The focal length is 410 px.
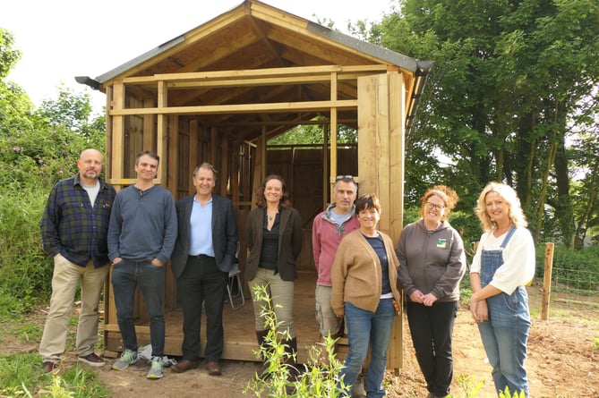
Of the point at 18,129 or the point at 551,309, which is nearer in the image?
the point at 551,309

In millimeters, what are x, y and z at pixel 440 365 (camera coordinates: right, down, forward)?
(1096, 1299, 3168)

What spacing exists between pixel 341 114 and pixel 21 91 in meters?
15.2

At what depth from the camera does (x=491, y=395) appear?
12.3 feet

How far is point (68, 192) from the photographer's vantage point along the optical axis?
3.54m

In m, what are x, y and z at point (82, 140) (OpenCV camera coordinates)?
(-5.41, -1.45, 10.15)

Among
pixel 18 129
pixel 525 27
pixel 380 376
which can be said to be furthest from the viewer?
pixel 525 27

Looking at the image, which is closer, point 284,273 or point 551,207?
point 284,273

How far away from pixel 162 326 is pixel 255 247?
111cm

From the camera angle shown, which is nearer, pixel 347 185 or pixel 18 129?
pixel 347 185

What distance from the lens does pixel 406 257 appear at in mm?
3223

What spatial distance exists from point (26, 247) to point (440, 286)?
619 centimetres

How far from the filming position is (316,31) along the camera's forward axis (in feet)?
12.6

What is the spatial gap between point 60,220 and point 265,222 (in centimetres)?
178

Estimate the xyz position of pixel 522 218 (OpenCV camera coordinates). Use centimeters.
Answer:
(150, 13, 274)

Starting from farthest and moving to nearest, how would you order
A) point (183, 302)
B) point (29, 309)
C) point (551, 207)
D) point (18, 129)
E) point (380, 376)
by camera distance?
point (551, 207), point (18, 129), point (29, 309), point (183, 302), point (380, 376)

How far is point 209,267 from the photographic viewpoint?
3.62m

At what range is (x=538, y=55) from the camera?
11.2 meters

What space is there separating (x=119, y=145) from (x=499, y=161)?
478 inches

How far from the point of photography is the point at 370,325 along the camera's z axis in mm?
3014

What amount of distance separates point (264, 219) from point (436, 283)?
1.51 m

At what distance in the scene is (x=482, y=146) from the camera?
1219cm

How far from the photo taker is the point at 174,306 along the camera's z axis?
5387 mm
